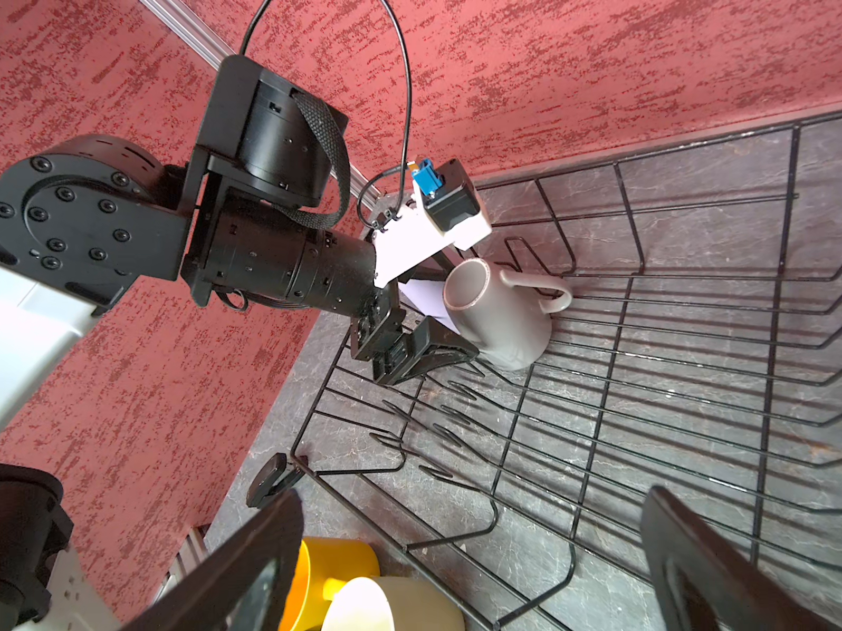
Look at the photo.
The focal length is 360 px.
Estimate the left/right move needed to align the gripper with the rack at [734, 374]. In centimetres, please. Just the number. Count right as positive.
+21.4
If the jaws kept going straight ahead, would they pass within 4.6 cm of the grey glazed mug at [498, 312]?
No
Forward gap along the gripper's axis between gripper tips and the grey glazed mug at [498, 312] (centimetres)? Just the number.
21.8
Is the rack at [734, 374] beyond where the jaws end up after a 7.9 cm advance along their pointing direction?
Yes
